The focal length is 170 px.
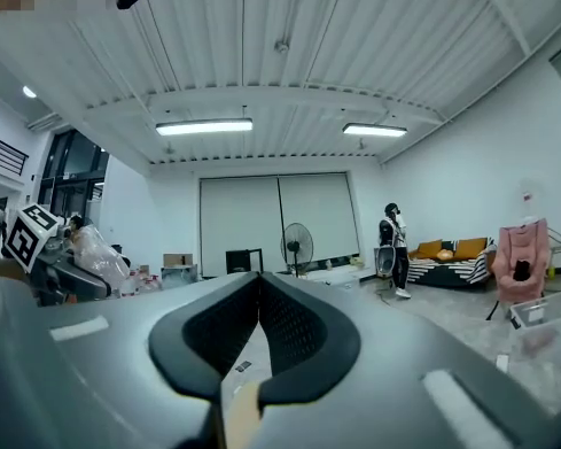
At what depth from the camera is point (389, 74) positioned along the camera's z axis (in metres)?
1.448

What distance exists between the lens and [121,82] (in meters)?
1.012

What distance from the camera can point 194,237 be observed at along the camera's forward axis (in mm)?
3333

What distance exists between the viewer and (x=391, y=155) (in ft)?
11.885

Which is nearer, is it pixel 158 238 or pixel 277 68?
pixel 277 68

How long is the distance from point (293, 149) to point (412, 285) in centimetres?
348.5

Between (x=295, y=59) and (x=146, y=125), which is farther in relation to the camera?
(x=146, y=125)

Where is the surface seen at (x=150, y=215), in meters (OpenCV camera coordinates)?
(-2.760, -0.107, 3.160)

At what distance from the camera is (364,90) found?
1743mm

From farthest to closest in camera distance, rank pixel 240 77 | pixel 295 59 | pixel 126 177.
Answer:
pixel 126 177 > pixel 240 77 > pixel 295 59

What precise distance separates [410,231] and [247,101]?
422.4 centimetres

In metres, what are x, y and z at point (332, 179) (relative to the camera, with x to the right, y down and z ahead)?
(1.273, -1.060, 4.082)

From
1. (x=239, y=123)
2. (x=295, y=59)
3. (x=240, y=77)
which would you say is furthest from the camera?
(x=239, y=123)

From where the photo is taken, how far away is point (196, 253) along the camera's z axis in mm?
3325

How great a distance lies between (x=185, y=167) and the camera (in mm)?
3279

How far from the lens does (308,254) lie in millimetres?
2992

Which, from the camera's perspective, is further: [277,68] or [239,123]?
[239,123]

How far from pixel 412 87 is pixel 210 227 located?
4297mm

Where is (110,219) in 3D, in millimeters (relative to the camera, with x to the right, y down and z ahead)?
(-3812, 63, 2929)

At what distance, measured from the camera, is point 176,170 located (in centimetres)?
327.1

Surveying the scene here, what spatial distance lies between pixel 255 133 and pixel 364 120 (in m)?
1.855

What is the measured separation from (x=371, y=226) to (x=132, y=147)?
17.292ft

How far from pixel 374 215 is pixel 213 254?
3.760 meters
